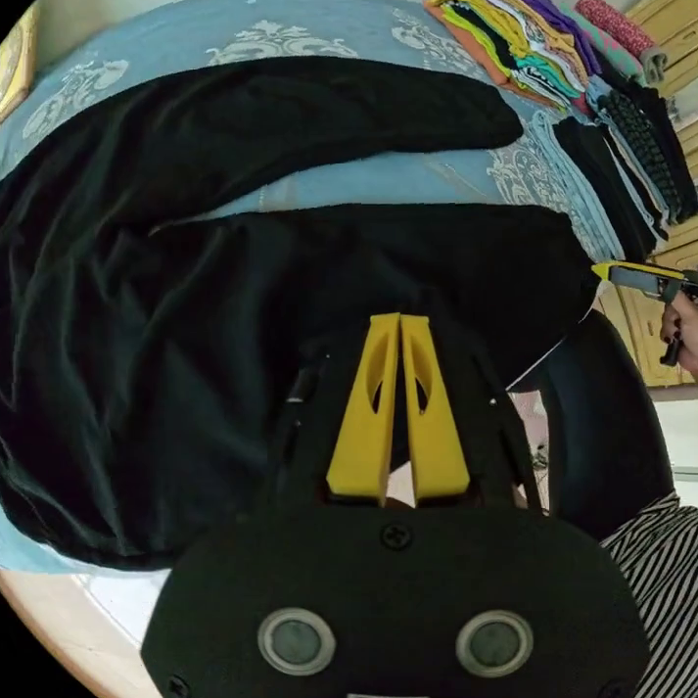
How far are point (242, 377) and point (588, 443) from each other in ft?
1.42

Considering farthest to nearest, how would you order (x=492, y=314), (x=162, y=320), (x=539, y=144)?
(x=539, y=144)
(x=492, y=314)
(x=162, y=320)

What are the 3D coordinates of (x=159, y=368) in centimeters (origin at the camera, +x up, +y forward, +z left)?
(-1.8, 19.7, 15.4)

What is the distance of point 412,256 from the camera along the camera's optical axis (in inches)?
10.12

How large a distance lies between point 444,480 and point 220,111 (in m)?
0.40

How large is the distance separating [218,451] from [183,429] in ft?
0.11

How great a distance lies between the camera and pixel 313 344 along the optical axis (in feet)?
0.74

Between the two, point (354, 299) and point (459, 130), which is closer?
point (354, 299)

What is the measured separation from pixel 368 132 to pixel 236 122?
0.521 ft

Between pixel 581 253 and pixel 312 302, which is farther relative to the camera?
pixel 581 253

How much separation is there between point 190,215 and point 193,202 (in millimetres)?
14

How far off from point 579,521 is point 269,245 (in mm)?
496

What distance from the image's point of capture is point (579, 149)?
0.976 feet

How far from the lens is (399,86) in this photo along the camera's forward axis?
288 mm

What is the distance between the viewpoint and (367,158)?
10.80 inches

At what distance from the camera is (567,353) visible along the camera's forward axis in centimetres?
32.8

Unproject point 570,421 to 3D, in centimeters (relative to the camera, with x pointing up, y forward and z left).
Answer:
(-11.5, 31.2, -31.9)

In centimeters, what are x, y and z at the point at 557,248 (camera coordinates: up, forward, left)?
(14.5, 30.5, -29.8)

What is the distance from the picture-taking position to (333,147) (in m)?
0.26

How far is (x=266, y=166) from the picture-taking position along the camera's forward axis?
241 mm

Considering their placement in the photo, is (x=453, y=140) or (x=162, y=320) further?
(x=453, y=140)

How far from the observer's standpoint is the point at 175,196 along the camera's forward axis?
21.8cm

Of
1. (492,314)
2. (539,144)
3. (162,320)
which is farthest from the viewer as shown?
(539,144)
